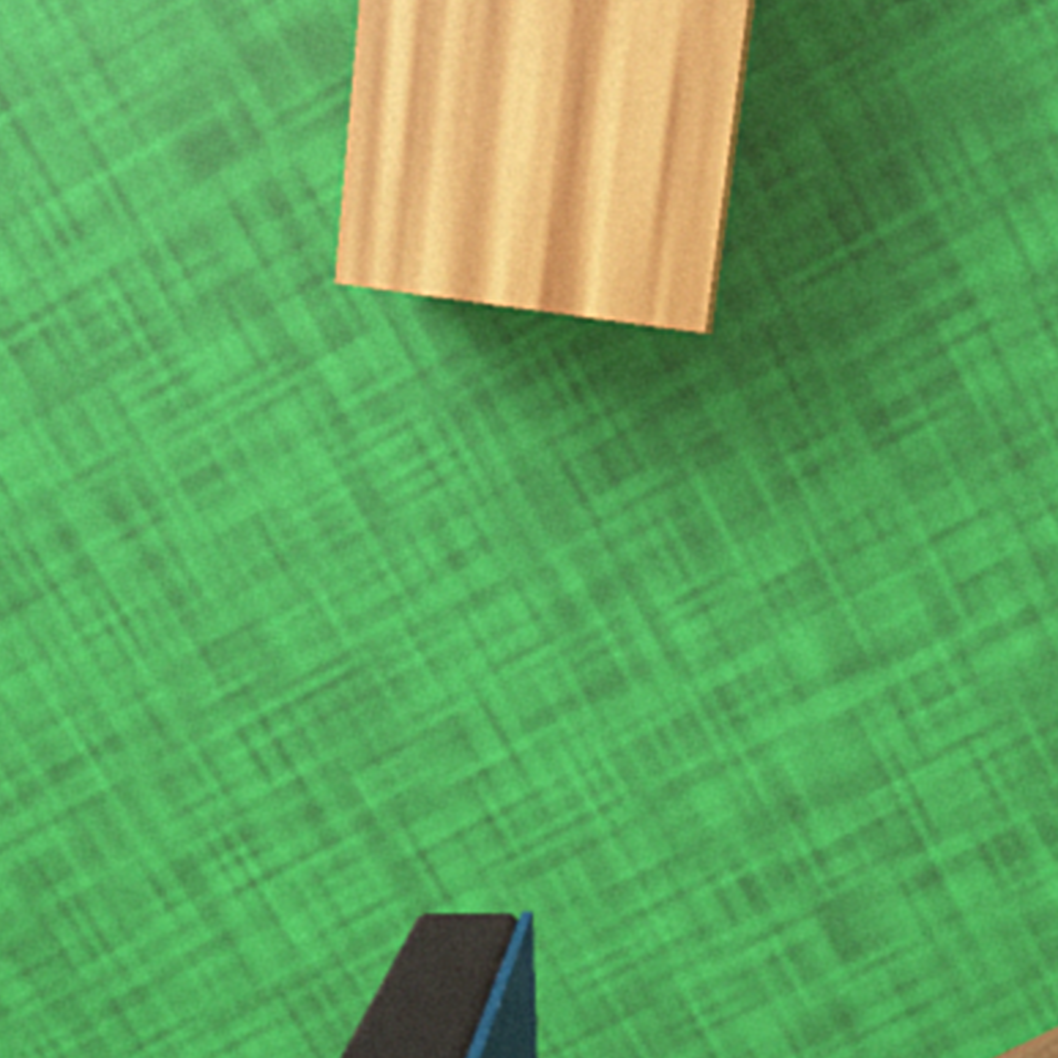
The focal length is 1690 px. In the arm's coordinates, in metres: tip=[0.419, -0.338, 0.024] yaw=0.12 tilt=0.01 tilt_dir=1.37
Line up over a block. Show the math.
Block: at (548, 113)
Going straight down, the gripper lands at: (821, 728)
Gap right in the image ≈ -0.030 m
Gap up in the image ≈ 0.072 m
Image right, in the arm's axes = (cos(yaw), sin(yaw)) = (cos(0.12), sin(0.12)) = (0.993, 0.120)
Image up, in the arm's axes = (-sin(yaw), cos(yaw)) = (-0.120, 0.993)
Move = gap right × image right + gap up × image up = -0.030 × (0.993, 0.120) + 0.072 × (-0.120, 0.993) = (-0.038, 0.068) m
Goal = tip + move = (0.419, -0.338) + (-0.038, 0.068) = (0.381, -0.270) m
Length of the move = √((-0.038)² + 0.068²) = 0.078 m
Already lined up (within 0.02 m)? 0.078 ≥ 0.02, so no
